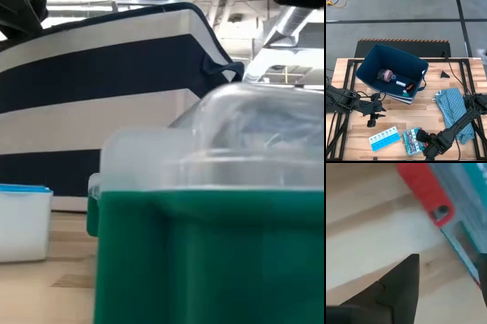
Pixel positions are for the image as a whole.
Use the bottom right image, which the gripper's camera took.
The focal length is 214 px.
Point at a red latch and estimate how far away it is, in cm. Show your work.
Pixel: (425, 183)
Opposite edges: (413, 193), (436, 177)
Size in the image = √((436 - 413)² + (193 - 177)²) = 28 px
Actual size ≈ 1.4 cm
Distance from the camera = focal length · actual size / size in the image = 214 · 1.4 / 28 = 10.7 cm
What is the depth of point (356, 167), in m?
0.126
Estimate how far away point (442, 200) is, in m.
0.110
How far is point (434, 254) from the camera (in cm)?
16.4
